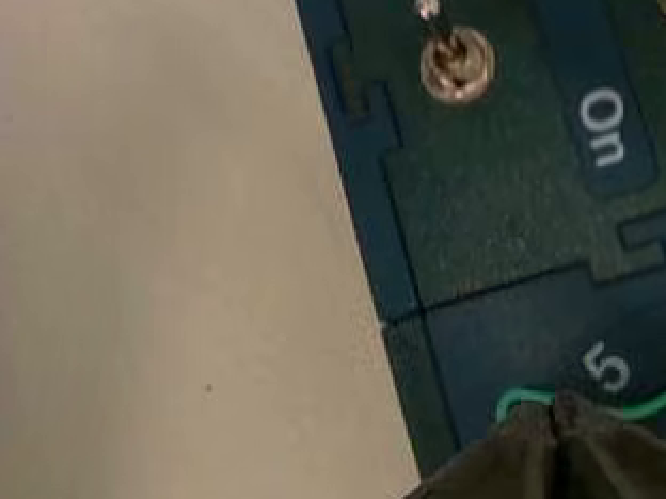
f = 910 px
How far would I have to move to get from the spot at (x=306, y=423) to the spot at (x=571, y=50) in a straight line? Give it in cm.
15.9 centimeters
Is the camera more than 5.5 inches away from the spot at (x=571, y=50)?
yes
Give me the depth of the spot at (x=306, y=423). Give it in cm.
29.9 centimeters
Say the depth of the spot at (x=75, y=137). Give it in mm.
341 millimeters
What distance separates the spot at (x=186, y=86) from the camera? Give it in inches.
12.8 inches
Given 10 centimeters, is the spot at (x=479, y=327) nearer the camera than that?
no
